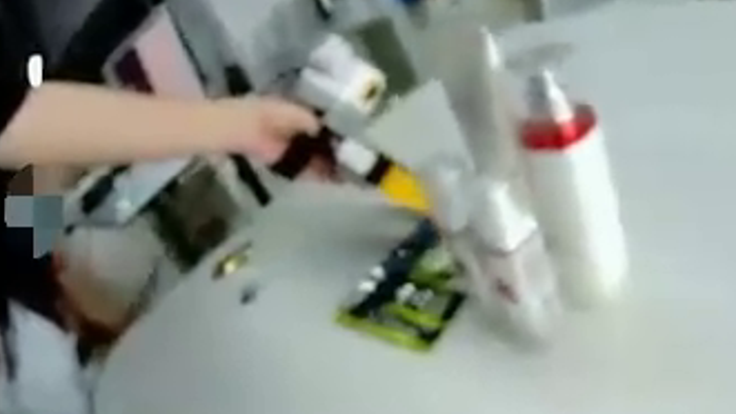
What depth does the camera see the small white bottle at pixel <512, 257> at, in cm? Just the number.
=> 25.1
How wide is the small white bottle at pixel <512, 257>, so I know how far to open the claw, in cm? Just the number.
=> 3.7
